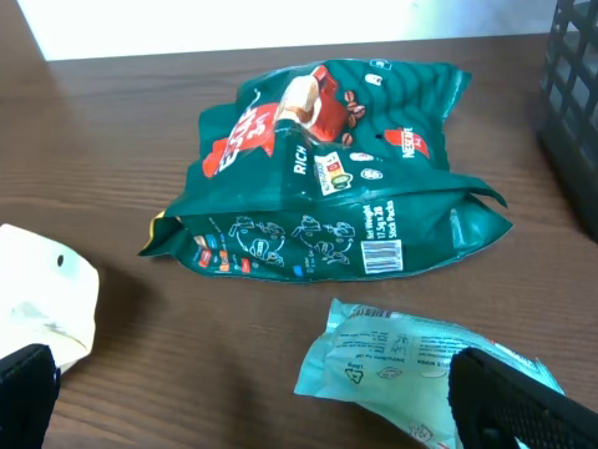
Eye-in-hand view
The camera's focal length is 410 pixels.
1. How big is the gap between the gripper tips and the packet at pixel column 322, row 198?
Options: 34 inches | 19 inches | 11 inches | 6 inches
6 inches
